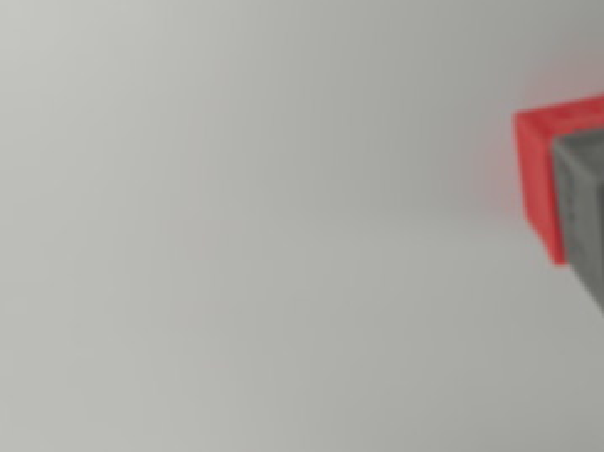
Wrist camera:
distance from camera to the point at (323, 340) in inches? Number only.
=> 17.1
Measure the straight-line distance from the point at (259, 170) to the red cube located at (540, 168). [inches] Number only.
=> 5.1
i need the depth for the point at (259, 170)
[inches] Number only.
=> 15.8
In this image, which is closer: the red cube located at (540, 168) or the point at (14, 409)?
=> red cube located at (540, 168)
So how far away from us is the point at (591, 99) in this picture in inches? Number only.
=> 15.1
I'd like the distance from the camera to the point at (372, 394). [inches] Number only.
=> 17.6
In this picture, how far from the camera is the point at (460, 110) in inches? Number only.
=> 15.3
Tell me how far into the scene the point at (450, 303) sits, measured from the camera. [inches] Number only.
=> 16.8
